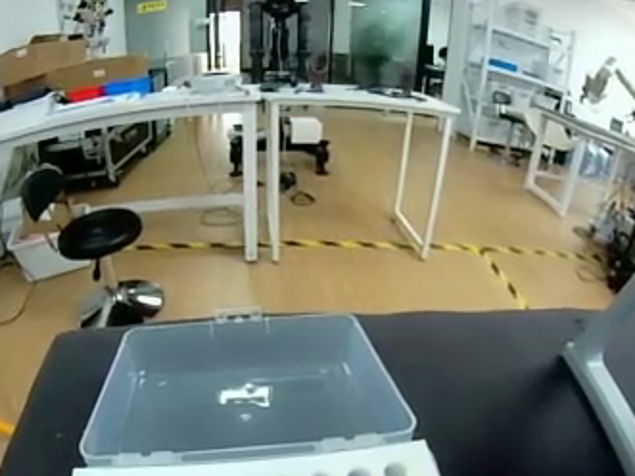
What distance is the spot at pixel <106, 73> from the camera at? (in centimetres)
It's roughly 230.4 centimetres from the lens.

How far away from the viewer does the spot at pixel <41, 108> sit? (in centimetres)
Close to 134.0 centimetres.

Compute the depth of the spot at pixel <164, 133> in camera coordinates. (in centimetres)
I'd estimate 374.9 centimetres.

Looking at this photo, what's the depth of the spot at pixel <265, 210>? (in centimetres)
Around 228.9 centimetres.

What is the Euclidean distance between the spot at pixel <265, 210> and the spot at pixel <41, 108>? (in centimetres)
They're about 131.9 centimetres apart.

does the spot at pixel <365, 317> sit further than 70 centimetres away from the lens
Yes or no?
no

